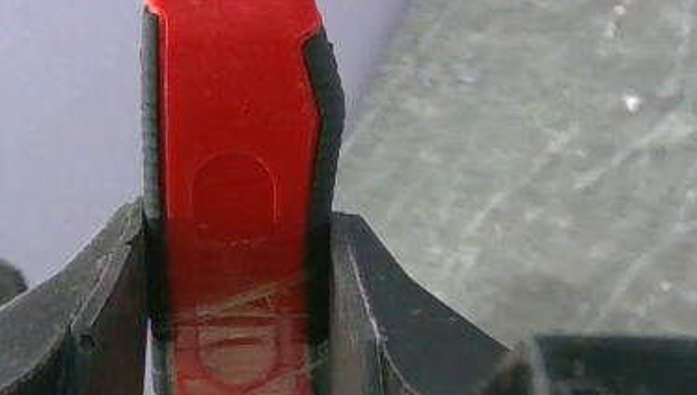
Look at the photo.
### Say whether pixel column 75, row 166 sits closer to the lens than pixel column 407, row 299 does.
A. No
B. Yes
A

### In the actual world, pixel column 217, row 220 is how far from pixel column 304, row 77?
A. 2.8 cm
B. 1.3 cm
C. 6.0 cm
A

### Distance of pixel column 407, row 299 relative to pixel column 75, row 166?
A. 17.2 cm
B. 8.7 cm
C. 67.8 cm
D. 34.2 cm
C

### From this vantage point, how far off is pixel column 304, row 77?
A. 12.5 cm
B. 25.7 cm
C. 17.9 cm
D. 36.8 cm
A

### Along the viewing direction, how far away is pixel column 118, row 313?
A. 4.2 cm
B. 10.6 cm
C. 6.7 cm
B

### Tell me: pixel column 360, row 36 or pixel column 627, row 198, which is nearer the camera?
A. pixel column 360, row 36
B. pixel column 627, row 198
B

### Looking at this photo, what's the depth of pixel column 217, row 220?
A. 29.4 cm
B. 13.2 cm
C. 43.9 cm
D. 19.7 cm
B

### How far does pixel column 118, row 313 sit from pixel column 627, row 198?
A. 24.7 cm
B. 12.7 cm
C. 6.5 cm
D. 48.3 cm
D

